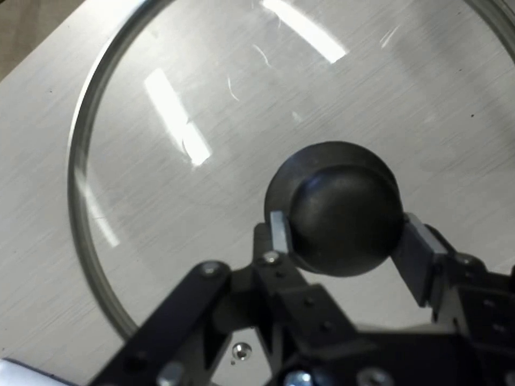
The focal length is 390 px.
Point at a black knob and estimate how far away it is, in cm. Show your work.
Position in the image: (333, 189)
Opposite edges: (297, 152), (377, 264)
Size in pixels = sqrt((377 - 297)^2 + (264 - 152)^2) = 138 px
Actual size ≈ 5.8 cm
Depth = focal length * actual size / size in pixels = 390 * 5.8 / 138 = 16.4 cm
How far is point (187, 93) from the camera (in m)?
0.385
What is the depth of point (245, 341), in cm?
45.2
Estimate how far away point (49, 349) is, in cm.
46.2
